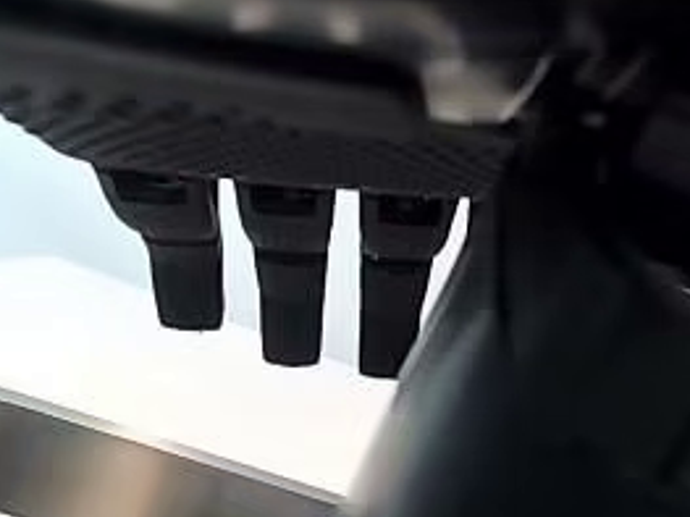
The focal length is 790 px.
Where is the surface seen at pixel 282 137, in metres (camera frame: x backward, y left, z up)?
(-0.075, 0.005, 0.010)

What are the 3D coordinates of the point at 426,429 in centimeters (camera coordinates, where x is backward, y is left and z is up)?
(-6.3, -0.7, -1.4)

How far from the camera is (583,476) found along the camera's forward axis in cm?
5.6

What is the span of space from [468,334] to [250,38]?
27 millimetres

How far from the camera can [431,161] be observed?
0.073 meters

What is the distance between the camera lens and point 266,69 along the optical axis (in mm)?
65

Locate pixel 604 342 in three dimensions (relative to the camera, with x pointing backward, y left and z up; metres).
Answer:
(-0.053, -0.018, -0.006)

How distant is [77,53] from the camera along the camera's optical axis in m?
0.067

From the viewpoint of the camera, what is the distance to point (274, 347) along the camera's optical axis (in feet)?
0.533

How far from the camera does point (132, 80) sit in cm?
6.9

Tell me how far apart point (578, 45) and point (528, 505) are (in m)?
0.033

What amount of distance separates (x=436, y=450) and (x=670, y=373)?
0.75 inches

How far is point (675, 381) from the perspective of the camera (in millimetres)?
52

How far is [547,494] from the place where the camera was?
0.186 ft

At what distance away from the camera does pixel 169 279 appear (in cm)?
14.9

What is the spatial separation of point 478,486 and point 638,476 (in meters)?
0.012
